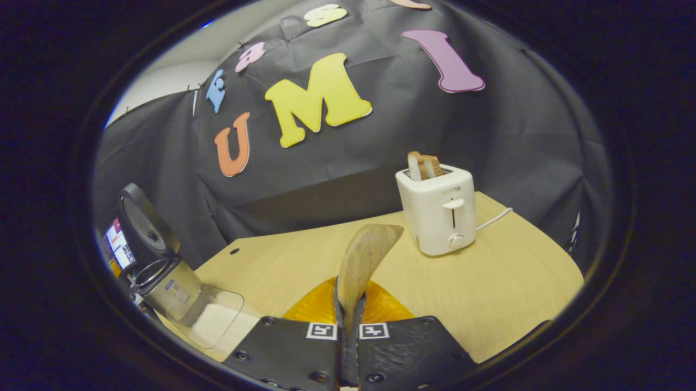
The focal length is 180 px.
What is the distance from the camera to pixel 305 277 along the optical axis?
371mm

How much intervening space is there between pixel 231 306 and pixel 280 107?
0.738 m

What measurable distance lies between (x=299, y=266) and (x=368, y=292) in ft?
1.151

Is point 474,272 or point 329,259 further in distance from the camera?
point 329,259

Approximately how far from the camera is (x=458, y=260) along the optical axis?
26.8 cm

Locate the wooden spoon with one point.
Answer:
(365, 259)

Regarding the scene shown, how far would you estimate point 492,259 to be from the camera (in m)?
0.221

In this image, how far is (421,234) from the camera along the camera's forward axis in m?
0.307

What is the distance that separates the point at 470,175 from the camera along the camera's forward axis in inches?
9.79

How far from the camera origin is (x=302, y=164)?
600mm

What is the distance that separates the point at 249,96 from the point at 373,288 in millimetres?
941

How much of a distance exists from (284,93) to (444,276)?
30.82 inches

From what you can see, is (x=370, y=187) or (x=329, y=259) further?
(x=370, y=187)

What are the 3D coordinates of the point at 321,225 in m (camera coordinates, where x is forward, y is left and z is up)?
(0.698, 0.098, -0.060)

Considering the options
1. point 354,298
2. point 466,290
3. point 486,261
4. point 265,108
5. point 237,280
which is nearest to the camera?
point 354,298

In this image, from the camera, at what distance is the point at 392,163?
0.496 m

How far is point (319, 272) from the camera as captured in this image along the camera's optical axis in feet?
1.232

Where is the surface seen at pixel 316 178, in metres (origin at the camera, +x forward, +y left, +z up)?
(0.605, 0.103, 0.129)
